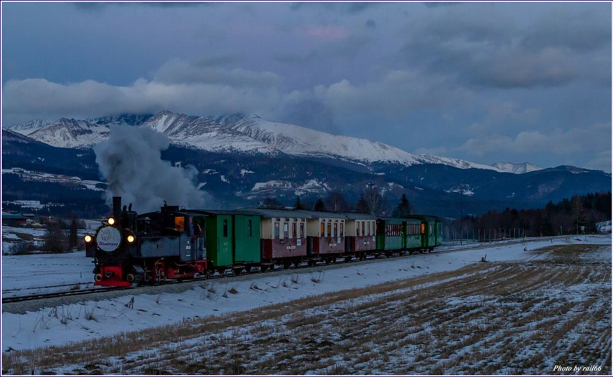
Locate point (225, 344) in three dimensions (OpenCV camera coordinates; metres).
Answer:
(-2.10, 4.07, 18.13)

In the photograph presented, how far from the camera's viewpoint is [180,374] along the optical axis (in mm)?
14751

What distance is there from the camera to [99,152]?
2214 inches

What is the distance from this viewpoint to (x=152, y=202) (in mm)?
62975

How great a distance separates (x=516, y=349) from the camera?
1714 cm

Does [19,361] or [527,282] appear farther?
[527,282]

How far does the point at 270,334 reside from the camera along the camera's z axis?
19750mm

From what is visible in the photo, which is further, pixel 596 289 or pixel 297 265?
pixel 297 265

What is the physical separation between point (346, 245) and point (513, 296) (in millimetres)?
23567

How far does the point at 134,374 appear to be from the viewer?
14.7m

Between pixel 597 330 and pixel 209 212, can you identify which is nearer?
pixel 597 330

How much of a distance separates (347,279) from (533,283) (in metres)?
10.5

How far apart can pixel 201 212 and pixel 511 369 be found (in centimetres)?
2176

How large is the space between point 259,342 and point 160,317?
266 inches

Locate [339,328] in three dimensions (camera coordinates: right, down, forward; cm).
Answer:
(98, 421, 2097)

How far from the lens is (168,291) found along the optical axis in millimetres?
28565

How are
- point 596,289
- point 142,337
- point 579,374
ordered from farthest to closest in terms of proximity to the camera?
1. point 596,289
2. point 142,337
3. point 579,374

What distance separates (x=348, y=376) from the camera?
14281 millimetres

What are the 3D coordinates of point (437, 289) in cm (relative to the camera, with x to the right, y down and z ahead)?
(633, 488, 3365)

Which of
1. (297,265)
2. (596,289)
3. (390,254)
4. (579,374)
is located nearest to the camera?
(579,374)

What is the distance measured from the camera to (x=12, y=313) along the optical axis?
69.0ft

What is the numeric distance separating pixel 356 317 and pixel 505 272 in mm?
25492

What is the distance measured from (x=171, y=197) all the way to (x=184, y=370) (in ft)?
194
